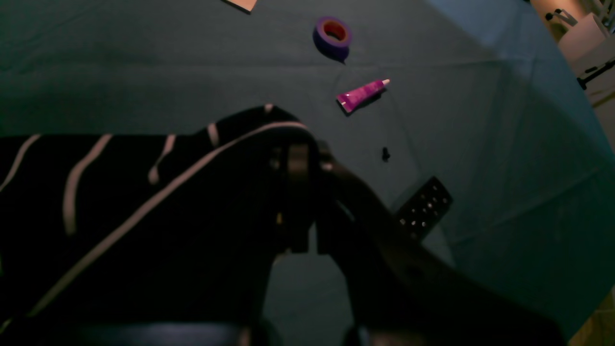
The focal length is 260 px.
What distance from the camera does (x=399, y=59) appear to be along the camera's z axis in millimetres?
386

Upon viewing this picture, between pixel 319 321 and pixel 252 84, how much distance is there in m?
0.237

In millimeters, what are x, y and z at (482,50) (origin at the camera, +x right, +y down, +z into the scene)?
(328, -232, 492)

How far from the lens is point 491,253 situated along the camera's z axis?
0.323 meters

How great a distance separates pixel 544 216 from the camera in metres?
0.390

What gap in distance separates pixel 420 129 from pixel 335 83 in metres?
0.130

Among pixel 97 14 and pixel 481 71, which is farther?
pixel 481 71

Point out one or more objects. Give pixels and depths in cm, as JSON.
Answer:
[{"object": "tape roll", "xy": [333, 35], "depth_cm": 34.7}, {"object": "purple tube", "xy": [362, 92], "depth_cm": 31.9}]

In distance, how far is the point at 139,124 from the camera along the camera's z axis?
0.223 metres

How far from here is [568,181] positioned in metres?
0.449

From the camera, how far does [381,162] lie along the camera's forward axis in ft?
1.008

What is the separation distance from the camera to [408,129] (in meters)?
0.342

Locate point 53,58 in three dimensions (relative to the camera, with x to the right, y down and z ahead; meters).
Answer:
(-0.211, -0.095, 0.215)

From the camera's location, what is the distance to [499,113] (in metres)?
0.439

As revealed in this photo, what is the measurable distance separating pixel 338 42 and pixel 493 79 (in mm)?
327

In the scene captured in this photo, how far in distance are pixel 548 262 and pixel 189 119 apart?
19.15 inches

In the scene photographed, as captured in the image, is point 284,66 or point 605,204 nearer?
point 284,66

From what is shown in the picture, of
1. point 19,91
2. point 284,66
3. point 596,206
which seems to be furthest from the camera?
point 596,206
